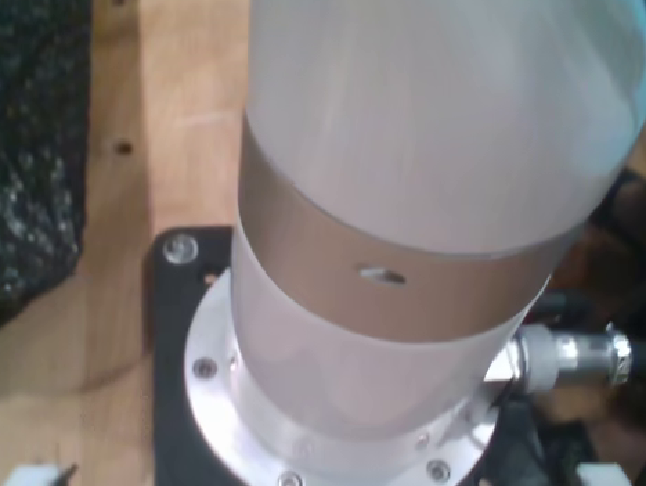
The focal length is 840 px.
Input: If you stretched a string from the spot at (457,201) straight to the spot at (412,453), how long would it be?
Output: about 12.0 centimetres
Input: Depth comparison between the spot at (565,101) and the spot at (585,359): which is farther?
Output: the spot at (585,359)
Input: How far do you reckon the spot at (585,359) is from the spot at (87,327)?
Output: about 19.1 centimetres
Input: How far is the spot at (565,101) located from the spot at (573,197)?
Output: about 2.3 centimetres
